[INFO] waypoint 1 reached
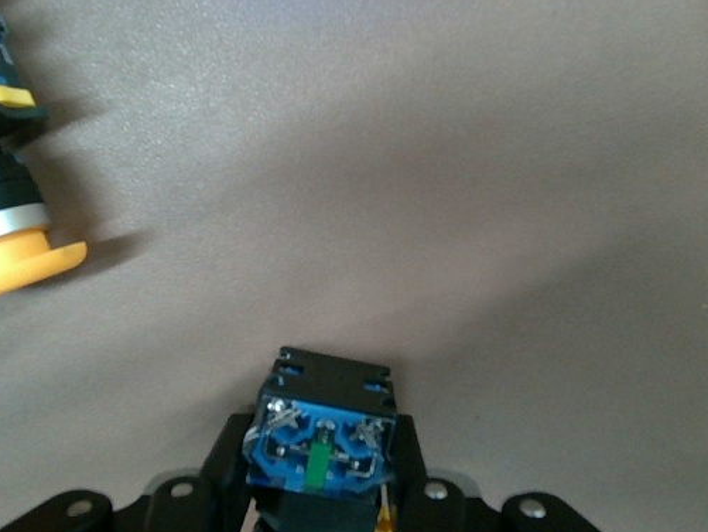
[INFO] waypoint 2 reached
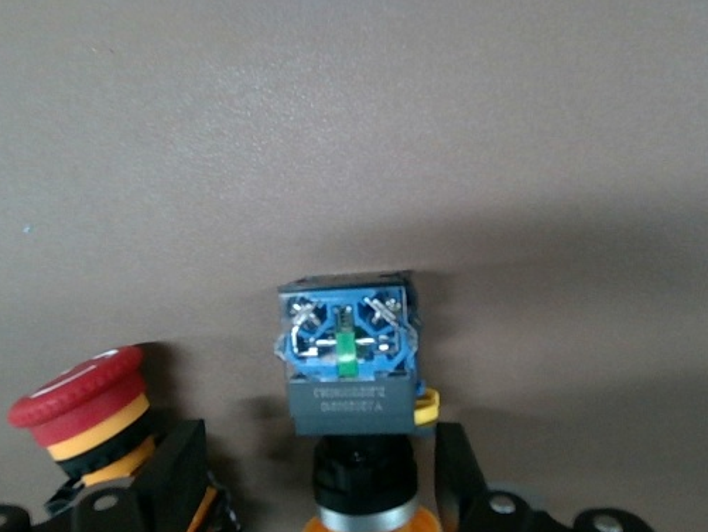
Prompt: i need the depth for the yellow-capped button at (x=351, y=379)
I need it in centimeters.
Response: Approx. 13.6 cm.

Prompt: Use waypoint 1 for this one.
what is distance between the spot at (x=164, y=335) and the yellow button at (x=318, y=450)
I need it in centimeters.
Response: Approx. 5.9 cm.

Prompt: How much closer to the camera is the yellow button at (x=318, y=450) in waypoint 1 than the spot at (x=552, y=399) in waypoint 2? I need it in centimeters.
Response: 3.1 cm.

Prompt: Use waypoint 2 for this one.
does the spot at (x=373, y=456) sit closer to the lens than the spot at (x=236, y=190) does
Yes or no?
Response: Yes.

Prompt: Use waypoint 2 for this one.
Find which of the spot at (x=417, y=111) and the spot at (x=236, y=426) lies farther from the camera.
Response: The spot at (x=236, y=426).

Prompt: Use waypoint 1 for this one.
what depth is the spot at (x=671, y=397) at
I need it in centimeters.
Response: Approx. 16.1 cm.

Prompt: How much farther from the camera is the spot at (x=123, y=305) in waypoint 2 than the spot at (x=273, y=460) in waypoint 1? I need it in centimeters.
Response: 4.8 cm.

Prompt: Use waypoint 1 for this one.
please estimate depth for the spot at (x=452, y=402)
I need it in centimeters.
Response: Approx. 16.1 cm.

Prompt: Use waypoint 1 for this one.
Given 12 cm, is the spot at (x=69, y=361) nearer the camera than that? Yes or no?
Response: No.

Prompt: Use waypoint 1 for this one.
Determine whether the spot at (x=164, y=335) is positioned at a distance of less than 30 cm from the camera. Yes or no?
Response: Yes.

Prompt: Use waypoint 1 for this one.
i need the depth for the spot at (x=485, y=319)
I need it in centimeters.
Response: Approx. 15.5 cm.

